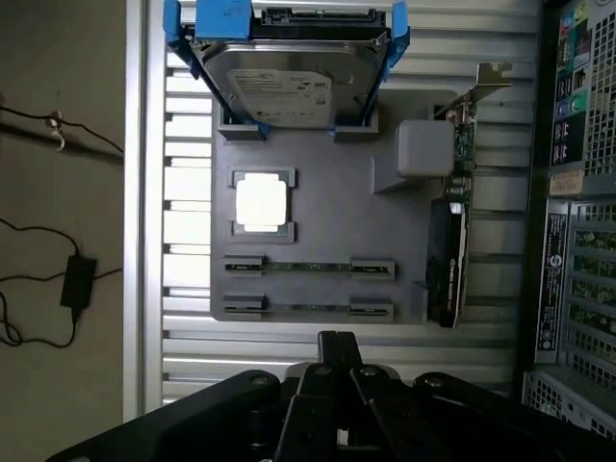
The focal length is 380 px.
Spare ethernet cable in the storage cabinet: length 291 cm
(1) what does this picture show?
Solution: A top-down view of computer parts laid out in a grey holder on a slotted metal table, with a black gripper in front.
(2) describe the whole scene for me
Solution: A grey fixture plate sits on a slotted metal surface, holding a hard drive in a blue caddy, a square silver chip, two thin sticks in slotted holders and a card standing on edge. A black gripper reaches in from the bottom edge. There's an open metal computer chassis on the right, and black cables with a small black box on the floor at left.
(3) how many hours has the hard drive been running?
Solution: Can't tell the drive's running hours from a photo.
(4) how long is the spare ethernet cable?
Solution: 291 cm
(5) Point [165, 184] closer than point [279, 102]?
Solution: nope
